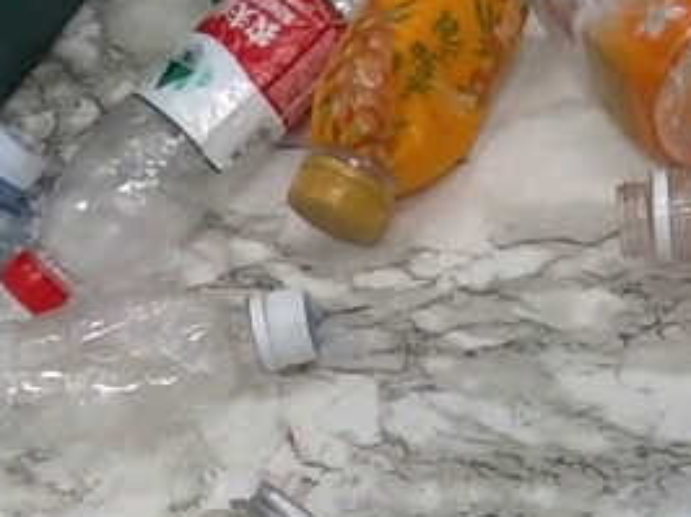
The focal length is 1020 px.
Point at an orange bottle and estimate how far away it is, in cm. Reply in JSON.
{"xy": [409, 81], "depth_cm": 38.5}
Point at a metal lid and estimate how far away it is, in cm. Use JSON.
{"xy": [271, 510], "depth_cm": 32.7}
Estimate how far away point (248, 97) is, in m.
0.430
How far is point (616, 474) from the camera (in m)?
0.340
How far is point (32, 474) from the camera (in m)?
0.464
